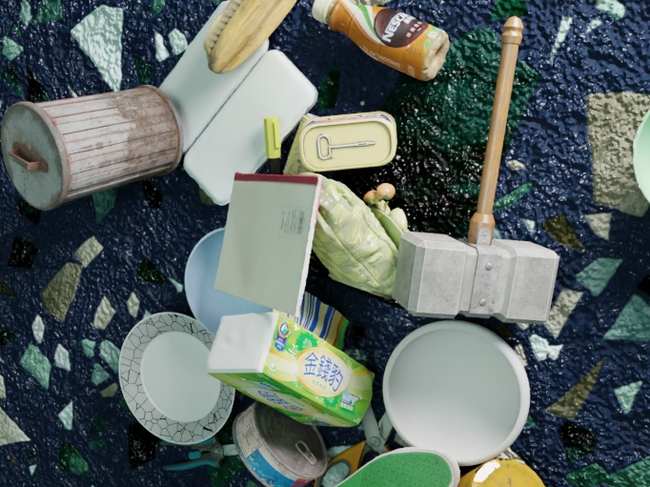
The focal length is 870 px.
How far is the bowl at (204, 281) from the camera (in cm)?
115.2
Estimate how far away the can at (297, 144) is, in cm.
109.8
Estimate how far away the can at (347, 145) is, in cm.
102.5
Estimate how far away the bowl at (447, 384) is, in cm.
105.8
